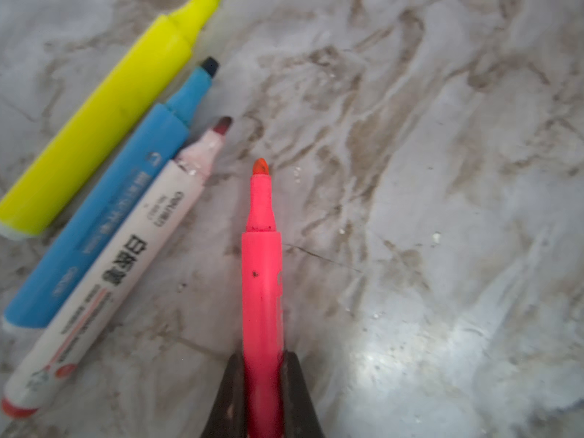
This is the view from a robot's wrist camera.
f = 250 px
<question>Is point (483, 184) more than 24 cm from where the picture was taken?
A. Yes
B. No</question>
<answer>B. No</answer>
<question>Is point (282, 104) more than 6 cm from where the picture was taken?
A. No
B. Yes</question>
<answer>B. Yes</answer>
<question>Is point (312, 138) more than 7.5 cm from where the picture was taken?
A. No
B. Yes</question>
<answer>B. Yes</answer>
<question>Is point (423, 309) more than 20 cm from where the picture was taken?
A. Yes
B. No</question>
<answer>B. No</answer>
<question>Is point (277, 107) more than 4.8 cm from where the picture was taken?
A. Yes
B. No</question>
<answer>A. Yes</answer>
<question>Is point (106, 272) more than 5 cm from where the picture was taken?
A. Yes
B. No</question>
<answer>A. Yes</answer>
